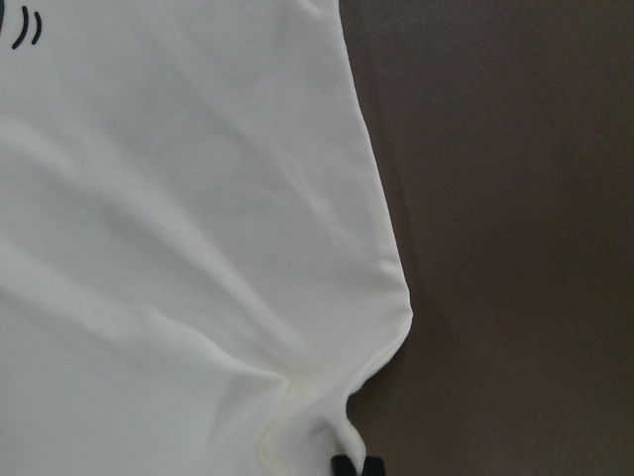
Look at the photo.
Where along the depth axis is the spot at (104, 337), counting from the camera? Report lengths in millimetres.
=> 220
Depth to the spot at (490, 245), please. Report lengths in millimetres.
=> 204
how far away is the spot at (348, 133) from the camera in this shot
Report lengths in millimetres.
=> 210
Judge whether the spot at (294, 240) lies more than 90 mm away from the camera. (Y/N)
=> Y
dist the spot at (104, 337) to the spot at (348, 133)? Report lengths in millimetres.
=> 151
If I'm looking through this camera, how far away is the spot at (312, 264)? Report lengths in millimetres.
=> 210
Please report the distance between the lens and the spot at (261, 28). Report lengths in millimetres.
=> 215
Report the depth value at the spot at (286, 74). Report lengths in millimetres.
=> 213
